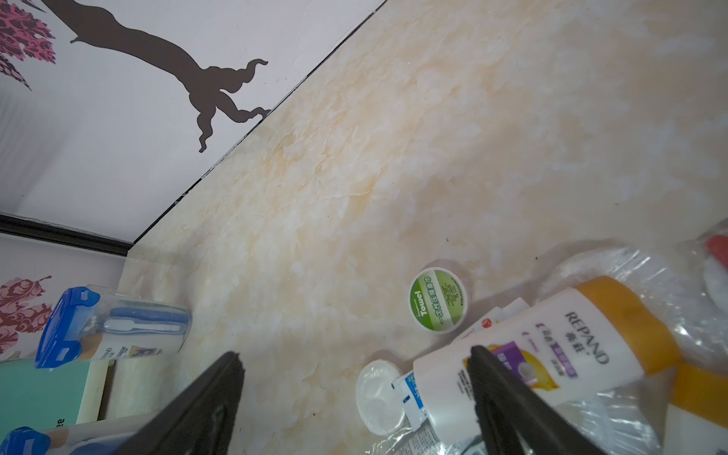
Operator: Is the pointing axis of your fingers within 0.04 m of the green-topped tub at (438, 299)?
A) No B) Yes
Robot: A
Operator: What forward advance puts the fingertips level with the green-topped tub?
A) 0.094 m B) 0.141 m
Robot: A
